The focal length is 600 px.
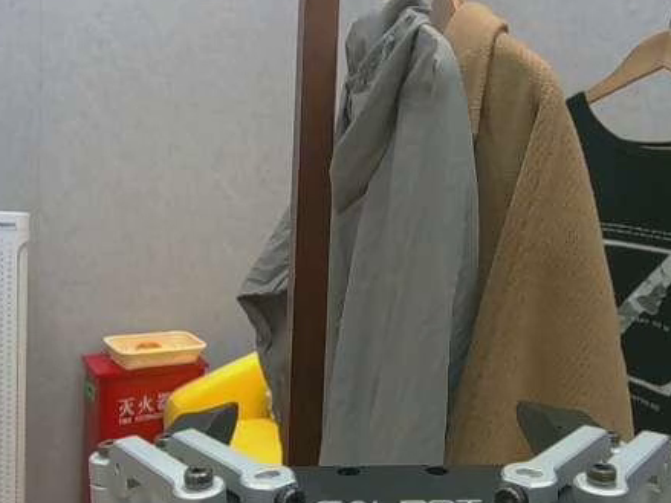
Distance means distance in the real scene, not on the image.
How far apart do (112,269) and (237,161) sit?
594mm

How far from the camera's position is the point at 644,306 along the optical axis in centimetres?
75.2

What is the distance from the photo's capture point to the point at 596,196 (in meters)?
0.79

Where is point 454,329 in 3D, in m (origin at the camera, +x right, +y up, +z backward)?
(0.091, -0.059, -0.454)

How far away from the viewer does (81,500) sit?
1959mm

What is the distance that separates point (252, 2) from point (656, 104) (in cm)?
142.1

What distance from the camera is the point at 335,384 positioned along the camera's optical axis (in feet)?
1.82

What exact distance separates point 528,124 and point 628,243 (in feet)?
1.29

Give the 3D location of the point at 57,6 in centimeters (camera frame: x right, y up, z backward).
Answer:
(-84.4, 74.2, -186.8)

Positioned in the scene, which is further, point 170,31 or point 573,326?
point 170,31

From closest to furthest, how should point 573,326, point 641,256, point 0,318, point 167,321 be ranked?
point 573,326, point 641,256, point 0,318, point 167,321

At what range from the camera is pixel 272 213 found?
7.604ft

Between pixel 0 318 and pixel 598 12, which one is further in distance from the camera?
pixel 598 12

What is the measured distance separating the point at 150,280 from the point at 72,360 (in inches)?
14.07

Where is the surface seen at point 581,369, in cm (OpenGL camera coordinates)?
(17.7, -8.5, -42.6)

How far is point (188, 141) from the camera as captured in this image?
2132 millimetres

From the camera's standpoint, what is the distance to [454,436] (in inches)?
17.98

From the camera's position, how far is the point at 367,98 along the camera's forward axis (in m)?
0.53

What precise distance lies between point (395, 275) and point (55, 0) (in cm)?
182.2

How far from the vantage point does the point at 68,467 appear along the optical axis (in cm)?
196.3

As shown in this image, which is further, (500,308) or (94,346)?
(94,346)

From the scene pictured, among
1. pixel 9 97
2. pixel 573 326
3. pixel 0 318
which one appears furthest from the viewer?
pixel 9 97

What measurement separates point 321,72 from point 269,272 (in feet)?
0.98
